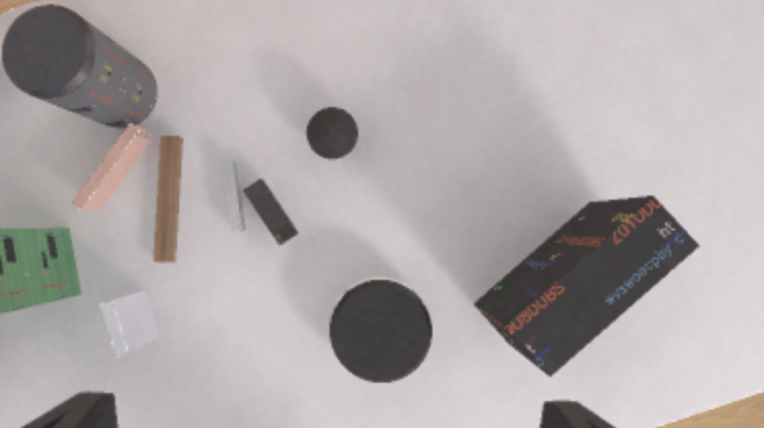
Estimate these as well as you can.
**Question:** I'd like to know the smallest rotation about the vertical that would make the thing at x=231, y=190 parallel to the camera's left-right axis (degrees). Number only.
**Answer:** 81

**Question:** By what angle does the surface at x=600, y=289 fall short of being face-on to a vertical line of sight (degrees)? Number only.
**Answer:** 0

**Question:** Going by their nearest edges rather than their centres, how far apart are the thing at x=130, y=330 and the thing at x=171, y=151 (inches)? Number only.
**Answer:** 1.1

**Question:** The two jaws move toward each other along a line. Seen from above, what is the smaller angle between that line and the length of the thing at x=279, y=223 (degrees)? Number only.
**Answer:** 55

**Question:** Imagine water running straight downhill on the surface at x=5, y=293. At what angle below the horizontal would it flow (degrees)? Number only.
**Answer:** 90

